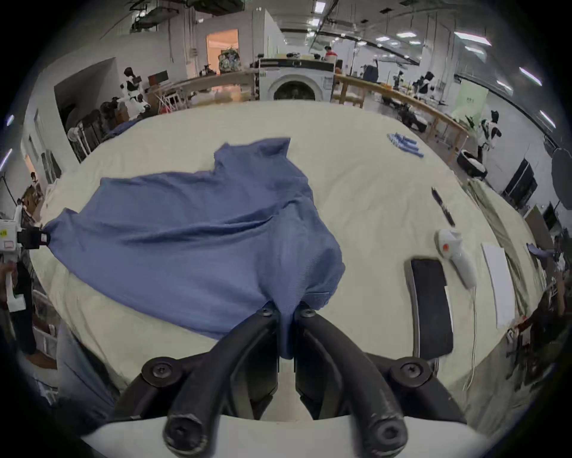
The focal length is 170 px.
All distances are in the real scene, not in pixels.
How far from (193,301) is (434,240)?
0.391 metres

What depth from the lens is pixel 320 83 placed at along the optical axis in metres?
1.020

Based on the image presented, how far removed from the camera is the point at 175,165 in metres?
0.359

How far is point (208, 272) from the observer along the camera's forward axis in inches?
6.23

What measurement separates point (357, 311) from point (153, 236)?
0.884ft

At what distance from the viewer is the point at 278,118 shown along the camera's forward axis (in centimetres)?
54.4

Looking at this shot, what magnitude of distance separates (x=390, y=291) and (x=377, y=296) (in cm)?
2.3

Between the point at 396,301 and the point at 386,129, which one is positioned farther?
the point at 386,129

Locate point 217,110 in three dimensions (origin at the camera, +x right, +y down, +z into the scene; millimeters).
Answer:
(-340, -589, 665)

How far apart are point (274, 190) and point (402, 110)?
14.886ft

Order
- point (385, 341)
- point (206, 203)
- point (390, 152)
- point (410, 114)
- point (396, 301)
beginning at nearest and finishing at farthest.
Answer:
point (385, 341), point (396, 301), point (206, 203), point (390, 152), point (410, 114)

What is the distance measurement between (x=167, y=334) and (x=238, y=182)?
0.887 feet

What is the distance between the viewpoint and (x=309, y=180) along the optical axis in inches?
12.69

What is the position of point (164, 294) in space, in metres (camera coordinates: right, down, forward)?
(-0.128, 0.069, 0.140)

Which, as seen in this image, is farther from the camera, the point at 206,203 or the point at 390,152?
the point at 390,152

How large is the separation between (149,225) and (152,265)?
0.125 meters

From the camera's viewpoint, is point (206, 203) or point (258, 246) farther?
point (206, 203)

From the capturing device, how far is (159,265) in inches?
6.20

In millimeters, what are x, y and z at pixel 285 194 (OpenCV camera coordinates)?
(0, -58, 281)

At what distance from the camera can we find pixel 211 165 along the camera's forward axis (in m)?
0.349

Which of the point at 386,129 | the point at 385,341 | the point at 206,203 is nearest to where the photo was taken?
the point at 385,341

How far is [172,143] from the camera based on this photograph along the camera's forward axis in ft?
1.451

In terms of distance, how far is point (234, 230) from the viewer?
18.8 cm
